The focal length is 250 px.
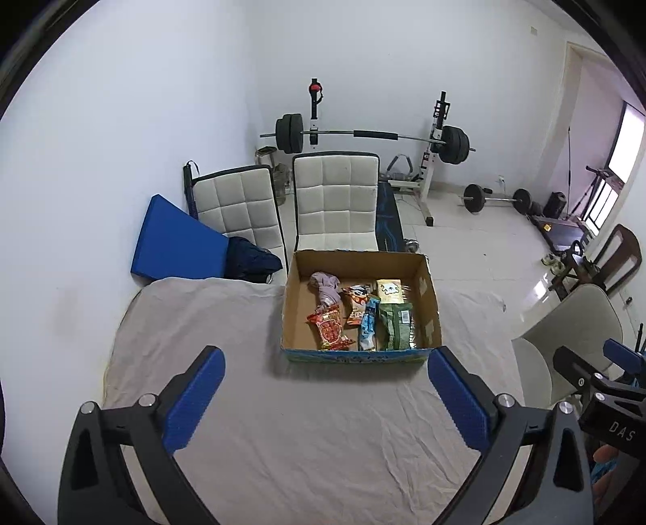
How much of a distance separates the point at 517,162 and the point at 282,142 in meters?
2.295

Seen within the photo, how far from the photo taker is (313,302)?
63.4 cm

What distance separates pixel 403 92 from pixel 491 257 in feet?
4.868

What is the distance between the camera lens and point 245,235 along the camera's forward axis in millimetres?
1139

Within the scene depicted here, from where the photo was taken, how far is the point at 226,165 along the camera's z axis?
4.093 feet

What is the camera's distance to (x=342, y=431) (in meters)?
0.432

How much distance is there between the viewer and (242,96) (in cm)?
126.9

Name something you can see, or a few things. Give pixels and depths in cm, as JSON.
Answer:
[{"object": "shiny red snack bag", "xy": [330, 332], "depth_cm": 56.5}, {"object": "gray cloth", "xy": [323, 435], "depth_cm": 42.6}, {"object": "orange snack bag", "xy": [357, 303], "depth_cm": 61.0}, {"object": "small yellow pouch", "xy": [389, 290], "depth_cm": 59.8}, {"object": "thin light blue packet", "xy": [368, 328], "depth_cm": 57.1}, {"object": "crinkly green bag", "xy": [397, 324], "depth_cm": 54.6}]

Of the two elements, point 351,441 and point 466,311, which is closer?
point 351,441

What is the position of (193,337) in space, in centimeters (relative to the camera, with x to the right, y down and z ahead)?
(-35.0, 17.1, 55.8)

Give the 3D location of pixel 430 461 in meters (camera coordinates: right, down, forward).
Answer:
(0.214, 0.400, 0.373)

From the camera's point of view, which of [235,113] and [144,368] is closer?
[144,368]

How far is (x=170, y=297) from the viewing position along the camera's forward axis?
2.056ft

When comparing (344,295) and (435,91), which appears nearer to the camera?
(344,295)

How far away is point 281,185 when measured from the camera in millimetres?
2040

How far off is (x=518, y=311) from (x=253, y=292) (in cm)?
168.6

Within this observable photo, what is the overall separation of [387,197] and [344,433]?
67.85 inches

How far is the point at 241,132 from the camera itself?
1.388 m
